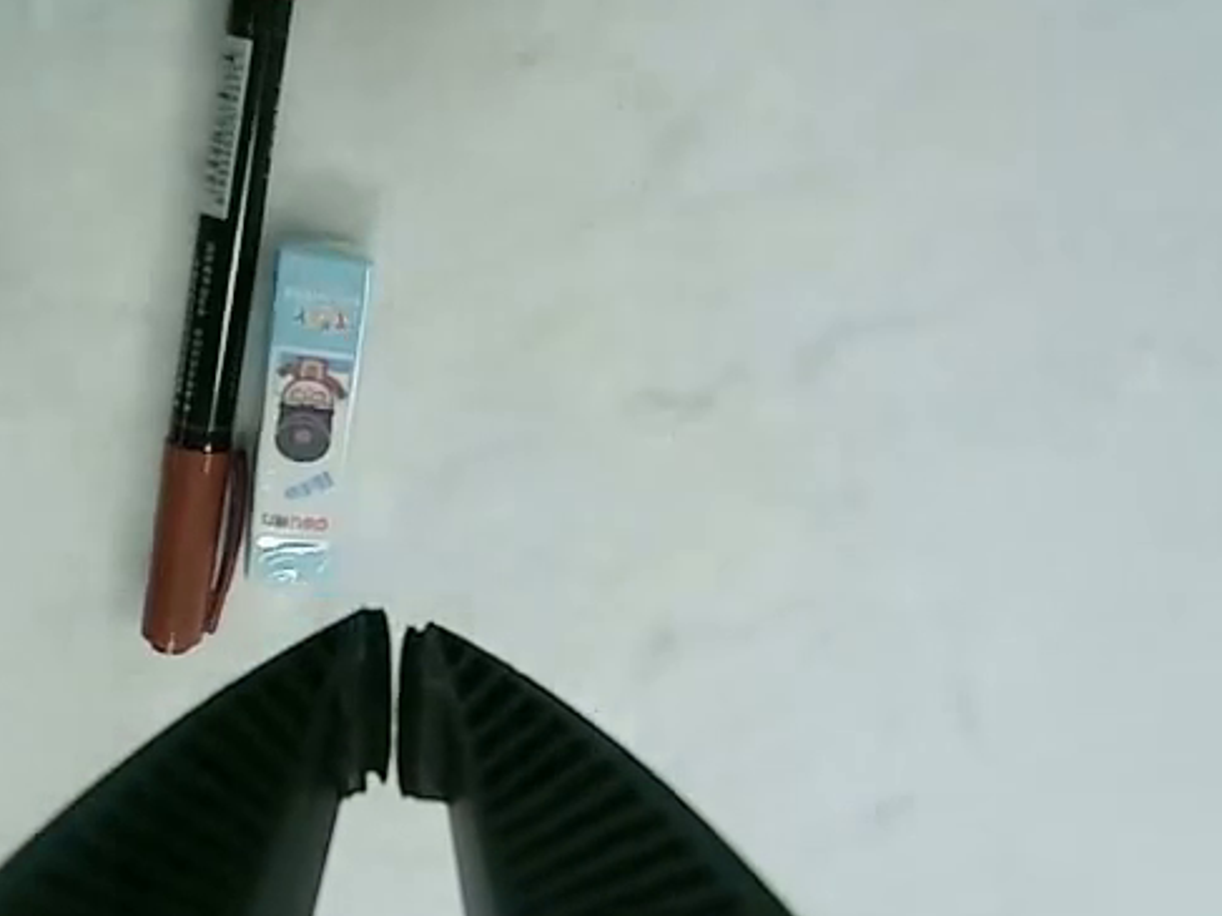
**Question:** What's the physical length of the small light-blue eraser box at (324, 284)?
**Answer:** about 2.6 in

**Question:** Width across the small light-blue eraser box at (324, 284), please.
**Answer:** about 0.6 in

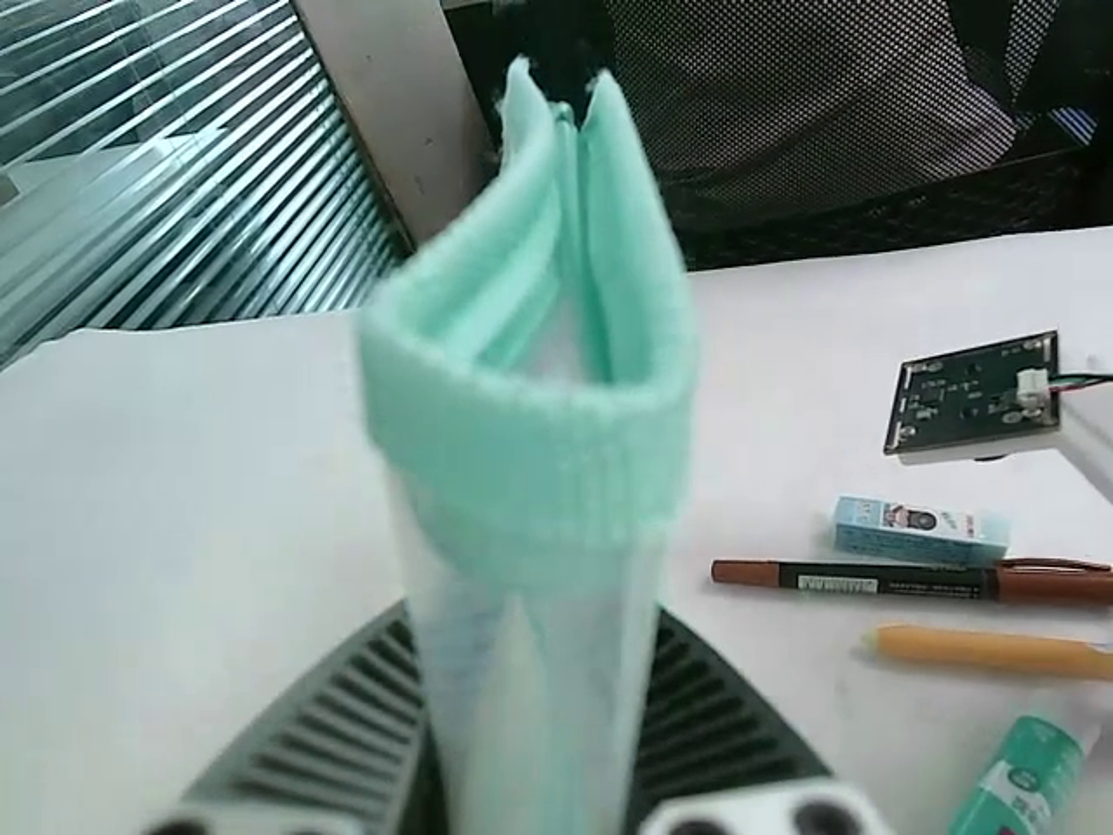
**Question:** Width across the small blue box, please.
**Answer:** about 0.8 in

